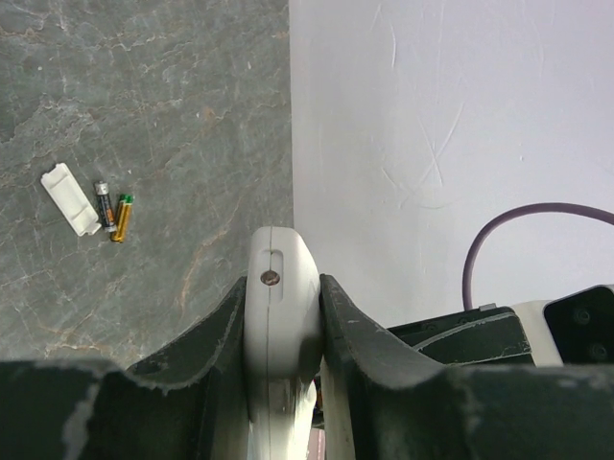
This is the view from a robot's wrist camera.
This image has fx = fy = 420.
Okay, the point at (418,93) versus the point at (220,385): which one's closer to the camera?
The point at (220,385)
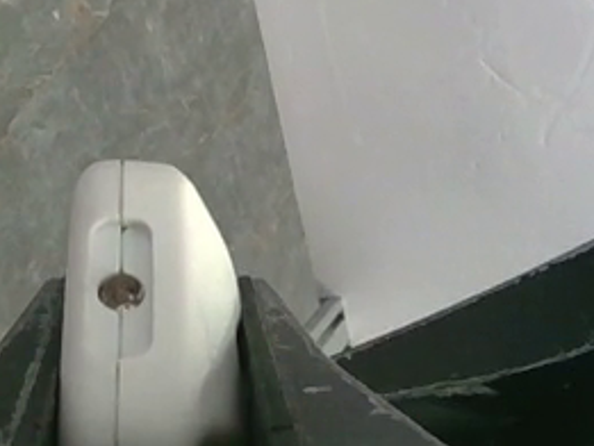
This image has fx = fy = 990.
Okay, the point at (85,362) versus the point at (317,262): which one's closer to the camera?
The point at (85,362)
